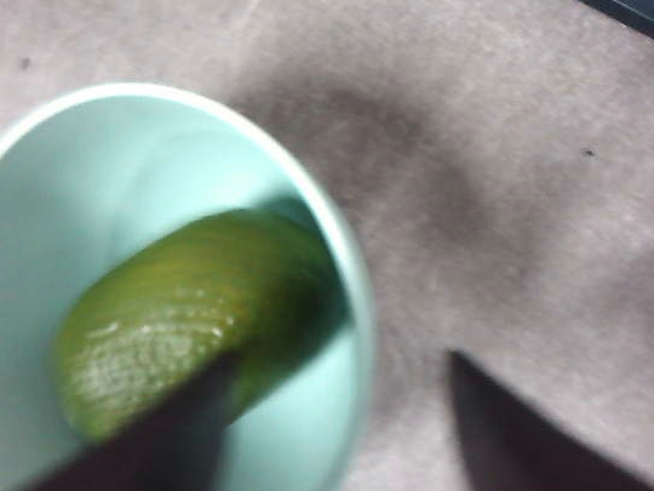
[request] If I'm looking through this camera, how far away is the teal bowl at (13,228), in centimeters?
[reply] It's roughly 15.4 centimeters from the lens.
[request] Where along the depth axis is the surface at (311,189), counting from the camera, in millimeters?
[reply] It's about 113 millimeters away.
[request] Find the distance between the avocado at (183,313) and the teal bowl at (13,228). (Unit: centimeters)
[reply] They're about 6.7 centimeters apart.
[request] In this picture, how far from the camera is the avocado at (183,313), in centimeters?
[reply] It's roughly 12.2 centimeters from the lens.
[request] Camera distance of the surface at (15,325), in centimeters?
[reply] Looks like 16.0 centimeters.
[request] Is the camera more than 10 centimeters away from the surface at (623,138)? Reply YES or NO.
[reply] YES
